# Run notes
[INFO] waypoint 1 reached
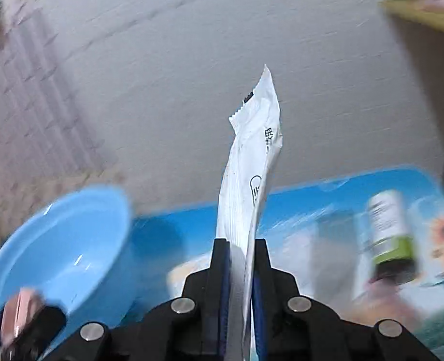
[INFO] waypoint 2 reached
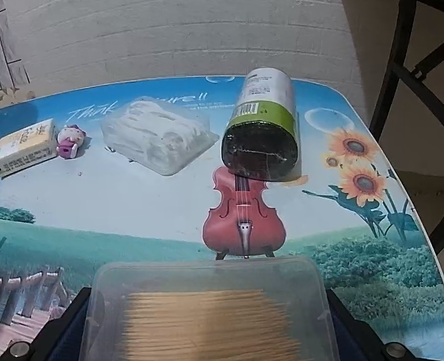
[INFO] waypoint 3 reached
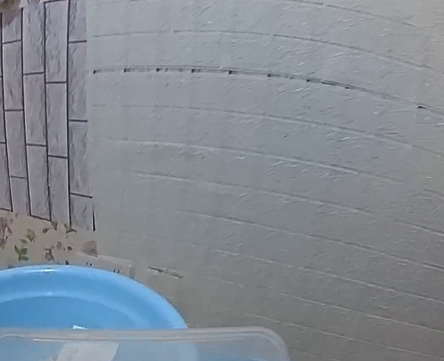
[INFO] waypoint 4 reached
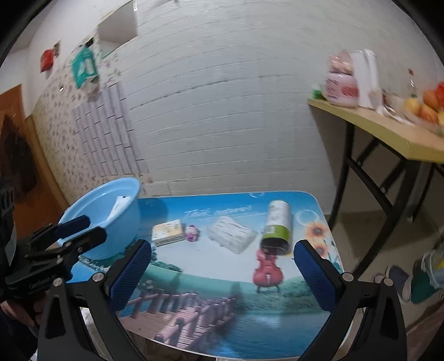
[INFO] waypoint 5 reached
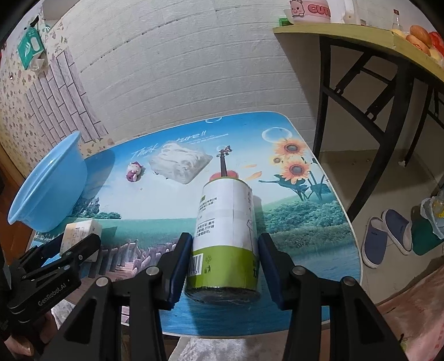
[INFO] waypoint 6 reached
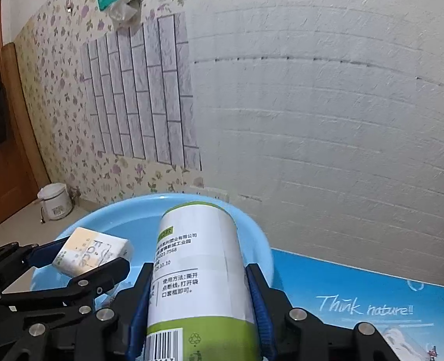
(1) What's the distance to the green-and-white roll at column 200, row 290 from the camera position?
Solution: approx. 3.1 inches
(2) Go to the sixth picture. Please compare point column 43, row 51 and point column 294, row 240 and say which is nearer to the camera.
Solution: point column 294, row 240
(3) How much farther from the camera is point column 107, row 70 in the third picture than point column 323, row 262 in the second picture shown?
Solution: 24.2 inches
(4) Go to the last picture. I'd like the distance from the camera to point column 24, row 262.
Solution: approx. 5.5 inches
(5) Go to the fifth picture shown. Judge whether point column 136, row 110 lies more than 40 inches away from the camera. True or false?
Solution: false
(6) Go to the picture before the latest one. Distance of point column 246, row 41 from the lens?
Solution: approx. 20.7 inches
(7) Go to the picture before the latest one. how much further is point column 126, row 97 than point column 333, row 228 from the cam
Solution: approx. 21.4 inches
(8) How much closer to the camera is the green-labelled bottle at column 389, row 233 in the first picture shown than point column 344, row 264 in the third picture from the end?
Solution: 17.6 inches
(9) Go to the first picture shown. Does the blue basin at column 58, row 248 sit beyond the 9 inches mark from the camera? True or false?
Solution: true
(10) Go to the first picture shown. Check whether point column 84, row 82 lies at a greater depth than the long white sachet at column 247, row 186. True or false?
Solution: true
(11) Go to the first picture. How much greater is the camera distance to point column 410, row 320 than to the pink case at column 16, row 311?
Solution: approx. 2.7 inches
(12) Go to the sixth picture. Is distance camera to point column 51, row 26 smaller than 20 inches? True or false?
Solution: false
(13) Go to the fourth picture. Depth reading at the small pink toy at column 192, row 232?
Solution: approx. 12.4 inches
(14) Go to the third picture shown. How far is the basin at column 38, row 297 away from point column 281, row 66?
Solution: approx. 23.0 inches
